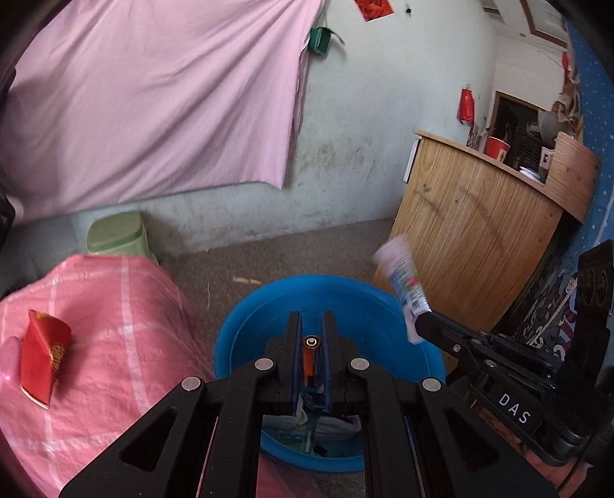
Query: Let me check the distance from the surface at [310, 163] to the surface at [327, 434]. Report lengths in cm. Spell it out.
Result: One hundred nineteen centimetres.
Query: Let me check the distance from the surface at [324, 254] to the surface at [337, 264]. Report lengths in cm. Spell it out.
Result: Nine centimetres.
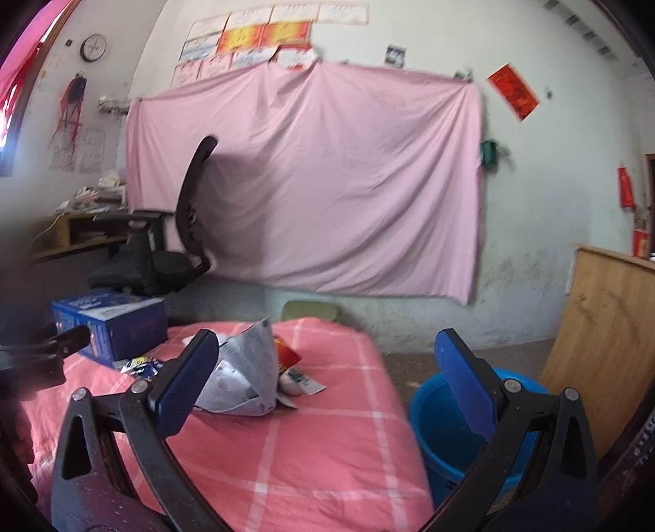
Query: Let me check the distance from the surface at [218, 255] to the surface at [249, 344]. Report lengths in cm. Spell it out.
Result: Ninety-nine centimetres.
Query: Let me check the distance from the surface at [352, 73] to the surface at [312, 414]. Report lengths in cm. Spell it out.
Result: One hundred twenty-five centimetres.
